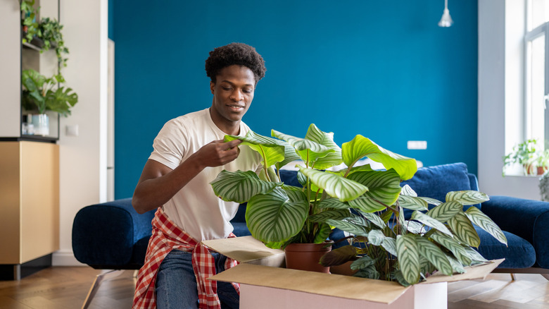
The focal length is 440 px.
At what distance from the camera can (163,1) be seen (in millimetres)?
5004

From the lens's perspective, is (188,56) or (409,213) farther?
(188,56)

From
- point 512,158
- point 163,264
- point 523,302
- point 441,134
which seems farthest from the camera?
point 441,134

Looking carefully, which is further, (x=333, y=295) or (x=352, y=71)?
(x=352, y=71)

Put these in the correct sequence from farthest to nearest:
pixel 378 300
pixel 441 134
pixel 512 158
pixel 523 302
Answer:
pixel 441 134 → pixel 512 158 → pixel 523 302 → pixel 378 300

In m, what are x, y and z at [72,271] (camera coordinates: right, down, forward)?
(-1.58, 0.92, 3.44)

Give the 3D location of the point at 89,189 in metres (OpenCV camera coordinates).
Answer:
(-1.57, 0.29, 3.70)

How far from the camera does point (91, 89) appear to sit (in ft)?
12.2

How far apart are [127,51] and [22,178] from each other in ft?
7.29

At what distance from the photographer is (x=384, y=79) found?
16.1 feet

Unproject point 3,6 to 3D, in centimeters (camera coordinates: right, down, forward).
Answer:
(-199, -108, 322)

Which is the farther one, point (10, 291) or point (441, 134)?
point (441, 134)

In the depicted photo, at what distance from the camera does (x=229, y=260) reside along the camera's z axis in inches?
52.4

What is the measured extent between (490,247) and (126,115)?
405 centimetres

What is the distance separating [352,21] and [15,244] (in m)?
3.91

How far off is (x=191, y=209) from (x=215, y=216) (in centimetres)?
8

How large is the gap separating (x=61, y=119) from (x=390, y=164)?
3.47m

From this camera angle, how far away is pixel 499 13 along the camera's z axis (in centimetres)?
444

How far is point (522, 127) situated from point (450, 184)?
2153 millimetres

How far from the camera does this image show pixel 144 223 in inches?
97.1

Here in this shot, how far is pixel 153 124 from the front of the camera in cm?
500

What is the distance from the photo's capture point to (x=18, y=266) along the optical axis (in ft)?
10.5

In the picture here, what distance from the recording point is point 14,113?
10.6 feet
